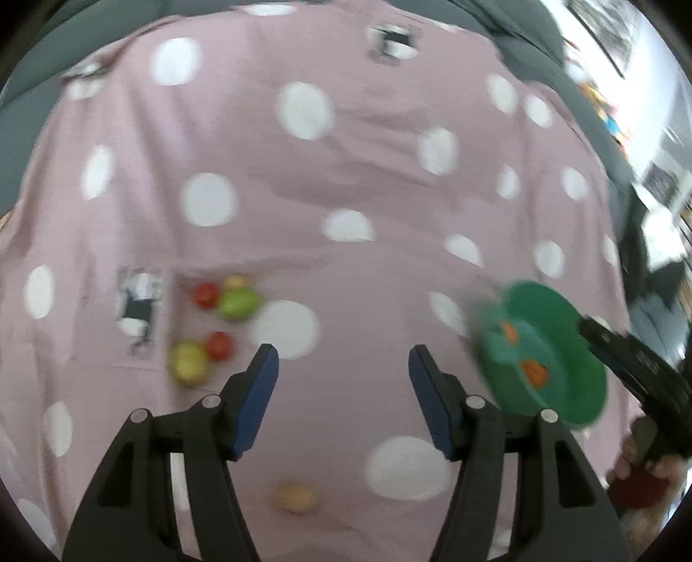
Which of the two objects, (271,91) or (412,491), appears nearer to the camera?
(412,491)

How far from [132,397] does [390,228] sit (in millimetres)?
396

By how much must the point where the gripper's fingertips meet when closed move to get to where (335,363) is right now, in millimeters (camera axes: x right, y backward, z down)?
(-10, -119, 43)

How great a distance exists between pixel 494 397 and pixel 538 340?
16.9 cm

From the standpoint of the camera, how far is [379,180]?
34.5 cm

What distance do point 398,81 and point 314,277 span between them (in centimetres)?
27.7

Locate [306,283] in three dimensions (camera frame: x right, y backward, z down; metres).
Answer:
(-0.046, -0.304, 0.000)

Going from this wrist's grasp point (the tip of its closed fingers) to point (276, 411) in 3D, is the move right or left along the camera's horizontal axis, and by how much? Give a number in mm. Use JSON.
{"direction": "left", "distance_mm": 61}

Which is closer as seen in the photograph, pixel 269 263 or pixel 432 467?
pixel 432 467

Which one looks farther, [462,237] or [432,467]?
[462,237]

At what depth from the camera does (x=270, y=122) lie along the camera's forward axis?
0.263 m

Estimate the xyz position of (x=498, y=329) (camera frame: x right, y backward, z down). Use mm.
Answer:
(143, -218, 43)

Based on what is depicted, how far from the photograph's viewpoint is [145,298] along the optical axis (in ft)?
0.752

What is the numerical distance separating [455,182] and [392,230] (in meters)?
0.133

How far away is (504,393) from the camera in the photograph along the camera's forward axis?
201 mm

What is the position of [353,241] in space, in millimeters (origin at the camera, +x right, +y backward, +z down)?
(9, -341, -55)

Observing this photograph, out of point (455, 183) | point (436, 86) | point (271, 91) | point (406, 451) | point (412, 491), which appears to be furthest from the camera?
point (455, 183)

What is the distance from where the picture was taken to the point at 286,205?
336 millimetres

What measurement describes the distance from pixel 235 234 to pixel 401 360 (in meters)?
0.233

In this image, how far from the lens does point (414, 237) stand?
0.400 m

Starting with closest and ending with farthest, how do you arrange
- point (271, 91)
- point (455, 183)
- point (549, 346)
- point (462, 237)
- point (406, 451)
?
point (406, 451), point (271, 91), point (549, 346), point (455, 183), point (462, 237)

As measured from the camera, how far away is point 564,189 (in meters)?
0.382

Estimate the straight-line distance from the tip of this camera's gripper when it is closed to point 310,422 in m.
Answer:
0.117

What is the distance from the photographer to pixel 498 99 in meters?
0.294

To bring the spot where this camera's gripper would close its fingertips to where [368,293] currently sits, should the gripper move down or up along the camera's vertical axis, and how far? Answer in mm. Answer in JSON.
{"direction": "up", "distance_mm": 23}

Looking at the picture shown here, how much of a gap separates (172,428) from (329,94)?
0.335 meters

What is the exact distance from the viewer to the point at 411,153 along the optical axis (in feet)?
1.070
